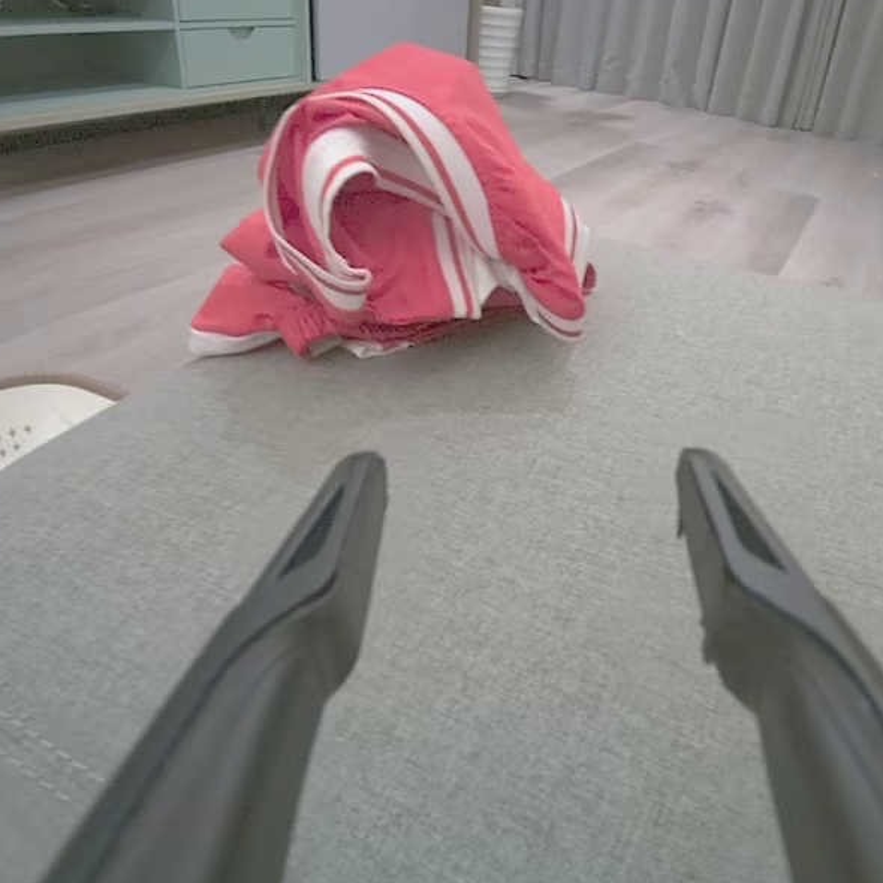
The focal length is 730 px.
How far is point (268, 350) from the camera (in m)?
0.348
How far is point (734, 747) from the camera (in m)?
0.189
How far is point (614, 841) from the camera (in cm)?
17.2
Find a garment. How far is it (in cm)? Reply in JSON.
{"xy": [410, 235], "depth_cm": 31.4}
